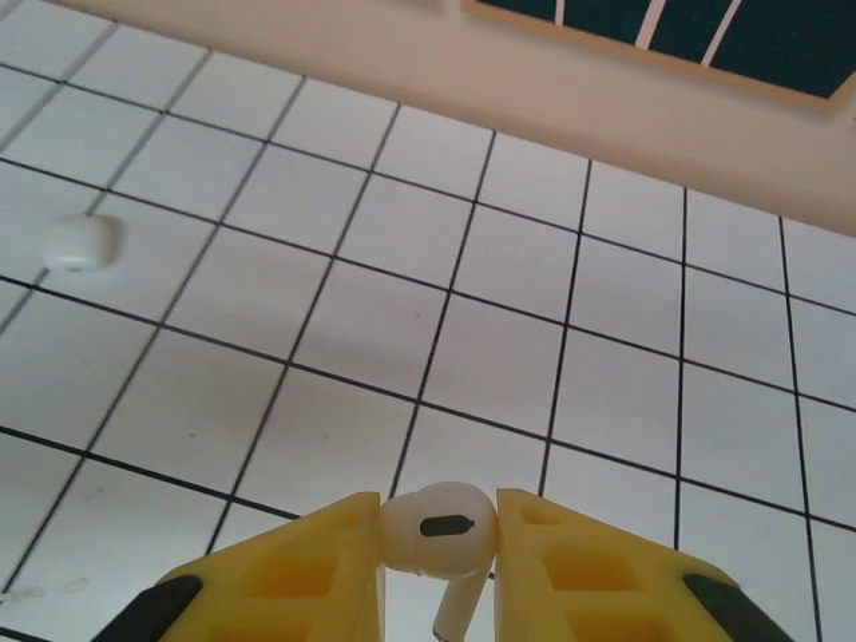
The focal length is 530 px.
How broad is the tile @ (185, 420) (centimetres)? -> Around 9.3 centimetres, I'd say.
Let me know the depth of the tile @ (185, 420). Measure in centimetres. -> Somewhere near 35.9 centimetres.
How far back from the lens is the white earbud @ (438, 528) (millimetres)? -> I'd say 84 millimetres.
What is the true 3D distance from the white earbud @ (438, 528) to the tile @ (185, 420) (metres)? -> Estimated: 0.324 metres.
